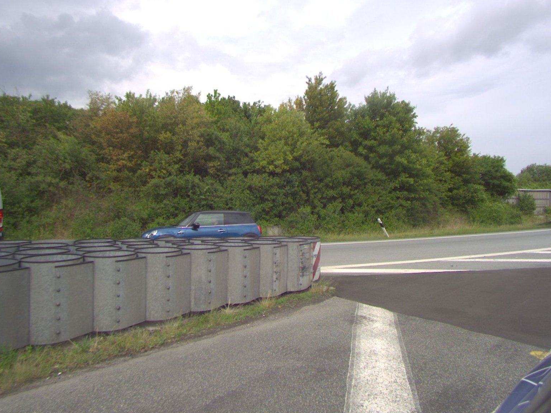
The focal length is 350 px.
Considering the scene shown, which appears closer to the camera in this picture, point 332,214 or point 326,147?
point 332,214

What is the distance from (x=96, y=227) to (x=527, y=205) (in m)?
38.2

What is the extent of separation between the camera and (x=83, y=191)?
17380 millimetres

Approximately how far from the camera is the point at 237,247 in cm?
507

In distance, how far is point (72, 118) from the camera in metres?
20.5

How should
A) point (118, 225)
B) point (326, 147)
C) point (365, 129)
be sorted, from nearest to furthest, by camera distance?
1. point (118, 225)
2. point (326, 147)
3. point (365, 129)

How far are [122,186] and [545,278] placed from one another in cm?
1827

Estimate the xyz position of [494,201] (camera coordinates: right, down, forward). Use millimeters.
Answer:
(17707, -390, 30344)

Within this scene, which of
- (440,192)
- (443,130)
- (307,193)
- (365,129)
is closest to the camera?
(307,193)

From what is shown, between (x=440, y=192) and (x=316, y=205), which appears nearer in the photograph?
(x=316, y=205)

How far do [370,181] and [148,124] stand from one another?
44.1ft

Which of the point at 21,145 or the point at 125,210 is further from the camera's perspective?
the point at 21,145

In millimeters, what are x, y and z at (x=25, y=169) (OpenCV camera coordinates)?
(-13150, -1882, 17669)

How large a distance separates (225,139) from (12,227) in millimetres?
11950

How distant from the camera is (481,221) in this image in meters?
27.3

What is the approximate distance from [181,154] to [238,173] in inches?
134

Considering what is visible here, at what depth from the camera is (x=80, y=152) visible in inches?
719

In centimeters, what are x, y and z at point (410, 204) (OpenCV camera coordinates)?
(870, -12, 2379)

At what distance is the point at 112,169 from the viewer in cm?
1970

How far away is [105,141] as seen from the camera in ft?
62.9

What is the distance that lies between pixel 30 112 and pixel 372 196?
2024cm

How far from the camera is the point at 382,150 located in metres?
23.3

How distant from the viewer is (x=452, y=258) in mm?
10354
